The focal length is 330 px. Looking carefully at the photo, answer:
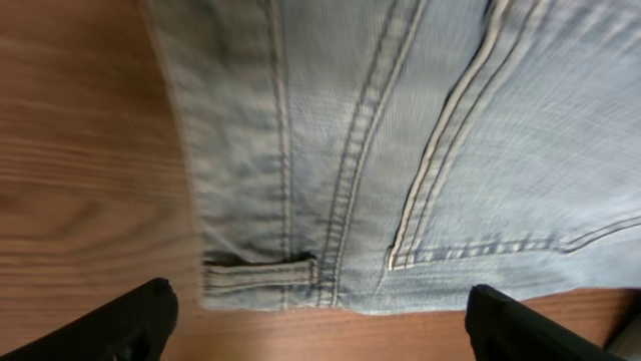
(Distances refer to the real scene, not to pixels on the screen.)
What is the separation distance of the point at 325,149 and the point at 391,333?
137mm

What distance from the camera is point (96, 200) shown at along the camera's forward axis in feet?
0.47

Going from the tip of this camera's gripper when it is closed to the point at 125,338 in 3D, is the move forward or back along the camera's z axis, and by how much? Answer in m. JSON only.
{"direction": "back", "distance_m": 0.022}

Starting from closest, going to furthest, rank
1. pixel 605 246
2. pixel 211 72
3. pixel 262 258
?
pixel 211 72, pixel 262 258, pixel 605 246

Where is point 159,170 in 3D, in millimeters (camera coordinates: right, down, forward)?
(-71, -5, 142)

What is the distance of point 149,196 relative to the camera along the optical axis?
14.7cm

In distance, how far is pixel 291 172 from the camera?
0.488 feet

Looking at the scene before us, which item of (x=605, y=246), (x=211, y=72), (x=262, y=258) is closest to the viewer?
(x=211, y=72)

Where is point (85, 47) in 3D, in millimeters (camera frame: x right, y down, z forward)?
(-86, -49, 117)

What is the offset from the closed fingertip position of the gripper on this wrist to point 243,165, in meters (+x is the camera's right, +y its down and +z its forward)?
(-0.034, -0.041, 0.050)

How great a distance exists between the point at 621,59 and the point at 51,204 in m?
0.26

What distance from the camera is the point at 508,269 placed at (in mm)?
193

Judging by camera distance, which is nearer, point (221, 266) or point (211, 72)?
point (211, 72)

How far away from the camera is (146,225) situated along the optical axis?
153 millimetres

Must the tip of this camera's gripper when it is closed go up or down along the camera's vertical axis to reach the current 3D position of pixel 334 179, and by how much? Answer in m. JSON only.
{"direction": "up", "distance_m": 0.034}

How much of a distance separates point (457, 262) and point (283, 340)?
11.5cm

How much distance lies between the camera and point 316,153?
146 millimetres

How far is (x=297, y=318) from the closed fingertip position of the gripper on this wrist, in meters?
0.11

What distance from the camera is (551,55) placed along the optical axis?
0.455ft

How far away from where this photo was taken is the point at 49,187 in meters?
0.14

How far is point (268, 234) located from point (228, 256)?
2.5 centimetres

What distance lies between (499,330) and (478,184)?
0.10 meters

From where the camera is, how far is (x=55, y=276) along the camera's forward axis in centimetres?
16.0

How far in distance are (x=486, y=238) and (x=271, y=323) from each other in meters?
0.13

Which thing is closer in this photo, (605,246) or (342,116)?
(342,116)

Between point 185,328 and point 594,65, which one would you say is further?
point 185,328

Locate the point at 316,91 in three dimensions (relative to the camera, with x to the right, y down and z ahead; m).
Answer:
(-0.002, -0.037, 0.134)
